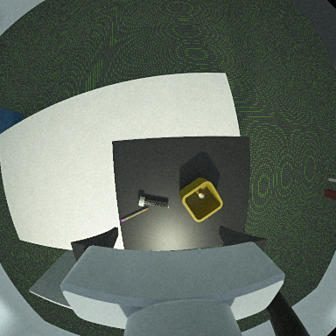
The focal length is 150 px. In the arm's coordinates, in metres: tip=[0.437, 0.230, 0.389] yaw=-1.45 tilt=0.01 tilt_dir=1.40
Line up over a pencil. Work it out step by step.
Pencil: pixel (134, 215)
Spot straight below the gripper: (165, 179)
Error right in the picture ~ -0.100 m
Error up in the picture ~ -0.121 m
Picture right, in the arm's axes = (cos(yaw), sin(yaw)) = (cos(-1.45), sin(-1.45)) = (0.121, -0.993)
Picture up, in the arm's axes = (-sin(yaw), cos(yaw)) = (0.993, 0.121)
Move = error right * picture right + error up * picture up = -0.100 * (0.121, -0.993) + (-0.121) * (0.993, 0.121) = (-0.132, 0.085) m
New position = tip + move = (0.437, 0.230) + (-0.132, 0.085) = (0.305, 0.315) m
Length of the move = sqrt((-0.132)**2 + 0.085**2) = 0.157 m
Lined up before moving (within 0.02 m)? 0.157 >= 0.02, so no
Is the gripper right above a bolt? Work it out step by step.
Bolt: pixel (151, 202)
Spot straight below the gripper: (165, 179)
Error right in the picture ~ -0.041 m
Error up in the picture ~ -0.071 m
Picture right, in the arm's axes = (cos(yaw), sin(yaw)) = (cos(-1.45), sin(-1.45)) = (0.121, -0.993)
Picture up, in the arm's axes = (-sin(yaw), cos(yaw)) = (0.993, 0.121)
Move = error right * picture right + error up * picture up = -0.041 * (0.121, -0.993) + (-0.071) * (0.993, 0.121) = (-0.075, 0.032) m
New position = tip + move = (0.437, 0.230) + (-0.075, 0.032) = (0.362, 0.262) m
Length of the move = sqrt((-0.075)**2 + 0.032**2) = 0.082 m
Lined up (within 0.02 m)? 0.082 >= 0.02, so no
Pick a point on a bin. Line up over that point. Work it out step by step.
Bin: pixel (198, 203)
Spot straight below the gripper: (165, 179)
Error right in the picture ~ 0.112 m
Error up in the picture ~ -0.080 m
Picture right, in the arm's axes = (cos(yaw), sin(yaw)) = (cos(-1.45), sin(-1.45)) = (0.121, -0.993)
Picture up, in the arm's axes = (-sin(yaw), cos(yaw)) = (0.993, 0.121)
Move = error right * picture right + error up * picture up = 0.112 * (0.121, -0.993) + (-0.080) * (0.993, 0.121) = (-0.066, -0.121) m
New position = tip + move = (0.437, 0.230) + (-0.066, -0.121) = (0.371, 0.109) m
Length of the move = sqrt((-0.066)**2 + (-0.121)**2) = 0.138 m
Lined up before moving (within 0.02 m)? 0.138 >= 0.02, so no
